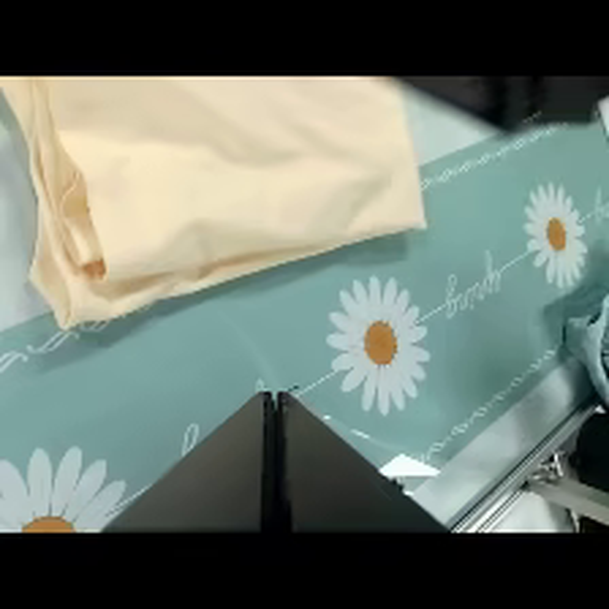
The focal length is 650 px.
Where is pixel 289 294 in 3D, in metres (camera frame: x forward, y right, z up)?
(0.516, 0.005, 0.016)

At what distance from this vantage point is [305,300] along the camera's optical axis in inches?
20.66

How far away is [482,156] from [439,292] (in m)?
0.167

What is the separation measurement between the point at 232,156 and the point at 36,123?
0.465 feet

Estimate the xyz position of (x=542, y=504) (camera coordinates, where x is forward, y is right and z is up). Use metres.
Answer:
(0.657, 0.260, -0.191)

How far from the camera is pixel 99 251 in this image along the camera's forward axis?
0.398m

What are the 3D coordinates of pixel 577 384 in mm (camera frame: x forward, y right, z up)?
(725, 326, -77)

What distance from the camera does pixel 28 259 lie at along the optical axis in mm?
405

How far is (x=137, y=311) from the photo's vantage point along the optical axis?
44.1 cm

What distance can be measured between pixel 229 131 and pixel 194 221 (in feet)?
0.339

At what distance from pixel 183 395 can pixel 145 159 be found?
16.6 centimetres

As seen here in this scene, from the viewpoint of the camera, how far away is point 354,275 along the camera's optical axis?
557 millimetres

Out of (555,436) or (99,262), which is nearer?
(99,262)

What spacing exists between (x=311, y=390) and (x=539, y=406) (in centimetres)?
29.7

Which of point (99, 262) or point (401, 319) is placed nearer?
point (99, 262)

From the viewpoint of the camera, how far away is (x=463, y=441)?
61.0 cm

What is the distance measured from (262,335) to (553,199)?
43.1 centimetres

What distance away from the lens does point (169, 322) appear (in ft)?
1.490

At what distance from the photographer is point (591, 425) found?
27.70 inches

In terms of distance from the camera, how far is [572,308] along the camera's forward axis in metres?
0.738

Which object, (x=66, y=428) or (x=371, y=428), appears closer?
(x=66, y=428)
